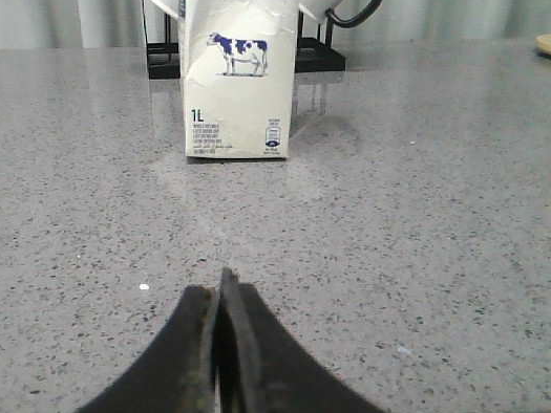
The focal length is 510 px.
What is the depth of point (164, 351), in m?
0.085
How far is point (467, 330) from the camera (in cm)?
21.0
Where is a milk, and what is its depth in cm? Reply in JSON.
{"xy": [237, 26], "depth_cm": 31.9}
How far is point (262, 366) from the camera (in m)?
0.080
